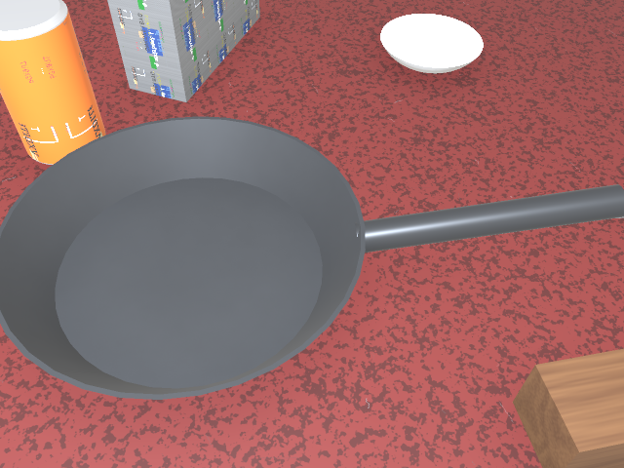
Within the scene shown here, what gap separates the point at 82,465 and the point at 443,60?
48.5 cm

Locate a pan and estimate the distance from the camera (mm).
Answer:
(208, 253), 426 mm

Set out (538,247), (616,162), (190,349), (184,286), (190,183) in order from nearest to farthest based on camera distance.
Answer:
(190,349), (184,286), (538,247), (190,183), (616,162)

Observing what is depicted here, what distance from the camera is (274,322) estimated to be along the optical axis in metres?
0.39

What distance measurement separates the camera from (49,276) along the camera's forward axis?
403 mm

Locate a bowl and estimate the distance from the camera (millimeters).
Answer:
(431,42), 623 millimeters

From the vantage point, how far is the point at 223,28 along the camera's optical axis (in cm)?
58.1

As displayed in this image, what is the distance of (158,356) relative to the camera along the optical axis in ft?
1.22

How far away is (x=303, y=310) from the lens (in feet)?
1.30

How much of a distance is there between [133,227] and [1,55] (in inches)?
5.85

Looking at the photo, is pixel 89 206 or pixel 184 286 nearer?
pixel 184 286

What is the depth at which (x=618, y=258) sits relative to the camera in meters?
0.44

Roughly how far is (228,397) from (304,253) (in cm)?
12.0

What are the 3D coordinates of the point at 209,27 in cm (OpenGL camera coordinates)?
(-9.7, 19.4, -55.2)

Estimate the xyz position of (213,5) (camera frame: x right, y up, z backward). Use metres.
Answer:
(-0.092, 0.213, -0.547)

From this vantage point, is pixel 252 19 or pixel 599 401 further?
pixel 252 19

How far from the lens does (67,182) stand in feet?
1.42

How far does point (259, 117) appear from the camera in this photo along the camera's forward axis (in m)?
0.54
